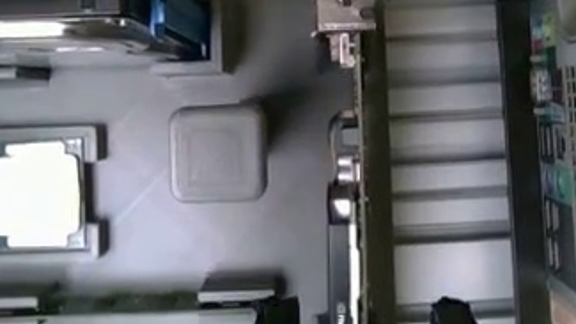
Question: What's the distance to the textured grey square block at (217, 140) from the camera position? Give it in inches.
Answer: 8.3 in.

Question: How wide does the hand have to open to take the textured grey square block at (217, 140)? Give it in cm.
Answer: 2.9 cm.

